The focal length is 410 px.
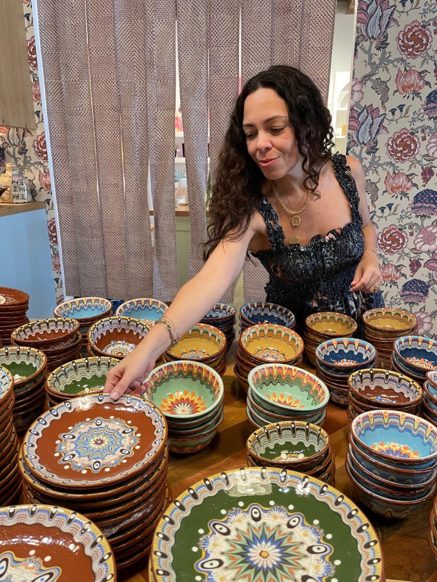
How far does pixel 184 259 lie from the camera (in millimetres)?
3732

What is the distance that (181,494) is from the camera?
68 cm

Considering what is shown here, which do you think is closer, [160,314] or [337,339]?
[337,339]

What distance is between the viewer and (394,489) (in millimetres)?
732

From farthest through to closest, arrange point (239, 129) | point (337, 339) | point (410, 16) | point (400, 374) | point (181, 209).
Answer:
point (181, 209) > point (410, 16) > point (239, 129) > point (337, 339) > point (400, 374)

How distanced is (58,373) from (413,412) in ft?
2.87

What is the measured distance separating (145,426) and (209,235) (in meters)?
0.85

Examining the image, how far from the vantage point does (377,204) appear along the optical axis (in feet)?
9.65

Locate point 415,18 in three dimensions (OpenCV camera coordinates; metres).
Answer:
(1.24, -1.71, 2.55)

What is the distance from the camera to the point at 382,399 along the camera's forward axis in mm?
1039

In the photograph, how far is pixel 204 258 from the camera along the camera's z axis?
1.43 m

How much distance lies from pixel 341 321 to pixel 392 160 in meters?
1.82

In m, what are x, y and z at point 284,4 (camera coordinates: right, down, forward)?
(0.41, -1.77, 2.51)

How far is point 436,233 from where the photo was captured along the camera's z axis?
2.94 m

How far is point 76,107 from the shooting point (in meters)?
2.97

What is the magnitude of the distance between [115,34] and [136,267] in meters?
1.64

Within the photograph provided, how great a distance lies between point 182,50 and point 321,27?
2.89 ft

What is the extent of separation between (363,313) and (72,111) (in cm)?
254

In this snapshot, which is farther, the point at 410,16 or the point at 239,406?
the point at 410,16

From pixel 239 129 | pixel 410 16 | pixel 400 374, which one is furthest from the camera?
pixel 410 16

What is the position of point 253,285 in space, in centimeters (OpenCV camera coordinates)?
(27, -4, 311)

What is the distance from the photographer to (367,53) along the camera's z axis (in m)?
2.64

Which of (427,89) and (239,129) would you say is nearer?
(239,129)
